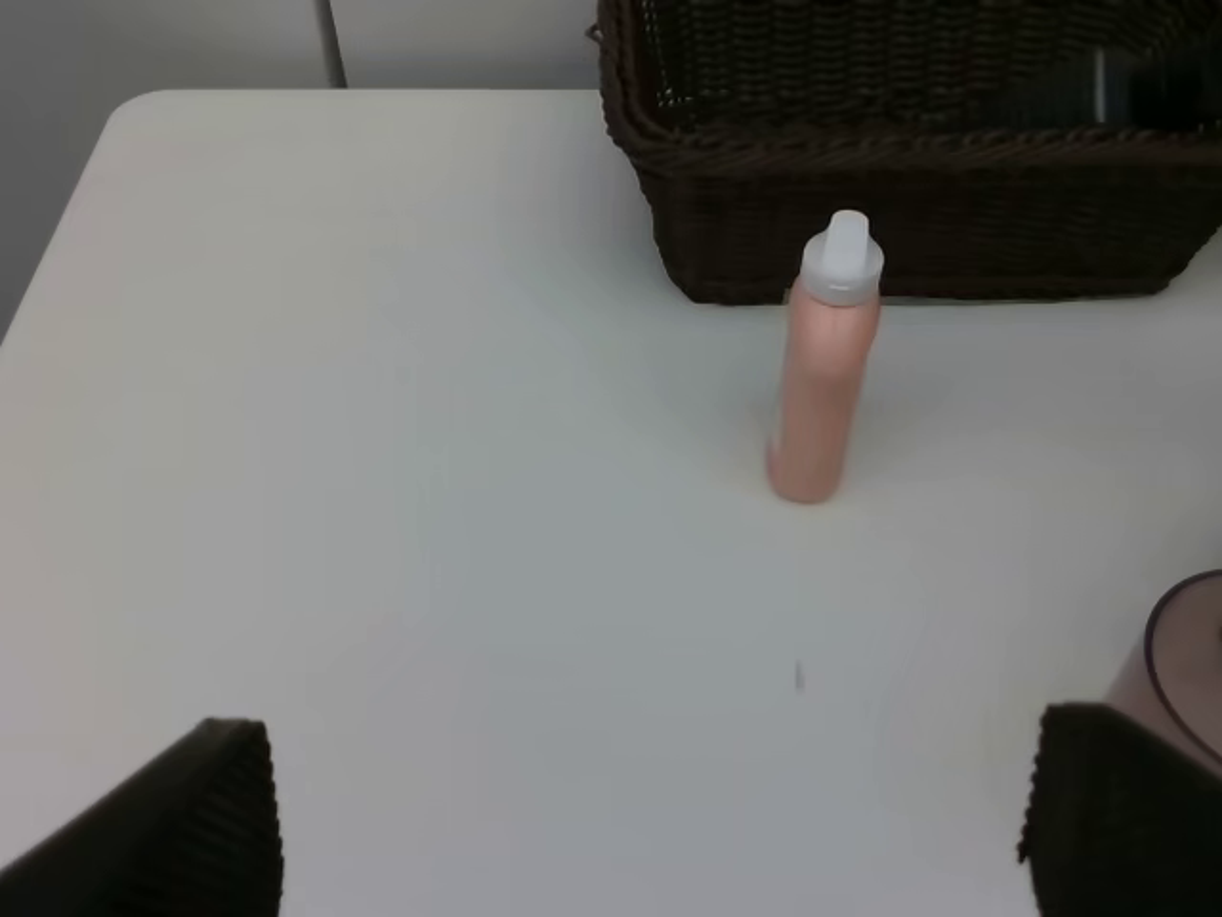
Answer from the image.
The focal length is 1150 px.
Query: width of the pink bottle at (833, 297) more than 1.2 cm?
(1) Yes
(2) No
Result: (1) Yes
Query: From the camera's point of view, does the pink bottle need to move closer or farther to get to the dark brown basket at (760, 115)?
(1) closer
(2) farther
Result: (2) farther
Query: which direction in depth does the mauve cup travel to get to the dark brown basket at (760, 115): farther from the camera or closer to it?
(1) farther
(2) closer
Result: (1) farther
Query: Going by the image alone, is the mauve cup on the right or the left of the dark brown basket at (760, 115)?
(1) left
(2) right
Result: (2) right
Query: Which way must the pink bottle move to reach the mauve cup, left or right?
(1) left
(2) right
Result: (2) right
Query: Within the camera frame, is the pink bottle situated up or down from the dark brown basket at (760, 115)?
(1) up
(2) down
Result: (2) down
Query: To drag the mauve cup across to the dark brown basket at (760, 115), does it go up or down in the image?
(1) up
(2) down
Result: (1) up
